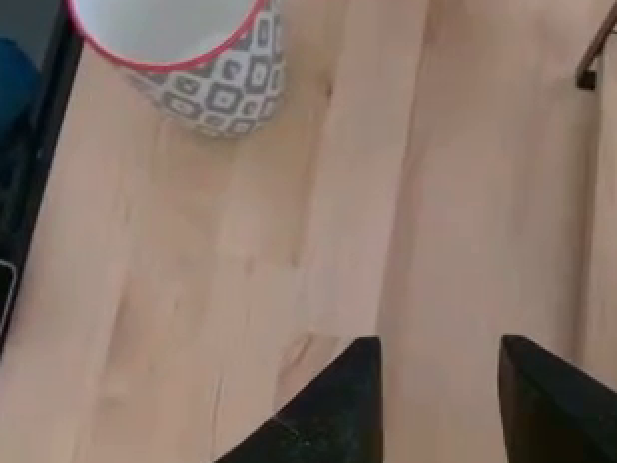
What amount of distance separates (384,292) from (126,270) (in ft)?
0.459

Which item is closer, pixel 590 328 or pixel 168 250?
pixel 590 328

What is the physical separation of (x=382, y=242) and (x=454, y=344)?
66mm

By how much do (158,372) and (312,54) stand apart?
19.6 cm

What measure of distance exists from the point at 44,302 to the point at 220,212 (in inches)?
4.15

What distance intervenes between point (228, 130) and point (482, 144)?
0.454ft

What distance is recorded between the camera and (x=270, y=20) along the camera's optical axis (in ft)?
0.952

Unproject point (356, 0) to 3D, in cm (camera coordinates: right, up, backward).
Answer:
(2.9, 13.6, -38.2)

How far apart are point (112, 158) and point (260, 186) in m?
0.086

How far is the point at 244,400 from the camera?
33.9 cm

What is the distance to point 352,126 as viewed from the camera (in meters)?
0.365

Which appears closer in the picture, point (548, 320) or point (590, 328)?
point (590, 328)

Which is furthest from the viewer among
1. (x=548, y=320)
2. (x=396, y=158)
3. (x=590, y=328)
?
(x=396, y=158)

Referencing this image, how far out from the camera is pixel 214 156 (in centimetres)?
37.2

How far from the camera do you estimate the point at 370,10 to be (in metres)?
0.379

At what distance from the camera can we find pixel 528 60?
1.181 ft

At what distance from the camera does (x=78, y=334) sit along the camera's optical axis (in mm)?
359

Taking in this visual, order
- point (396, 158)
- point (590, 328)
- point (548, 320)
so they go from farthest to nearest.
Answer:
point (396, 158)
point (548, 320)
point (590, 328)

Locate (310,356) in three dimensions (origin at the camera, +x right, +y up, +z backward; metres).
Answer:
(0.002, -0.065, -0.339)

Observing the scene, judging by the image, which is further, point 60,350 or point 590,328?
point 60,350

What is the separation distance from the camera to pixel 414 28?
374mm

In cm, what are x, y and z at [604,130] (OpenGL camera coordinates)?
(14.3, 4.9, -29.9)

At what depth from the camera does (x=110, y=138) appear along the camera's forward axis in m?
0.382
